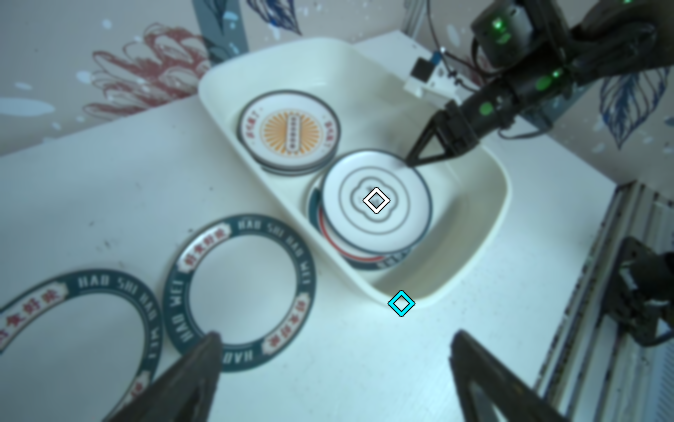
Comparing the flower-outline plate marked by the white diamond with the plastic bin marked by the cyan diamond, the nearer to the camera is the plastic bin.
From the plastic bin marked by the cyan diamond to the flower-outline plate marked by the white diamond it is 182 millimetres.
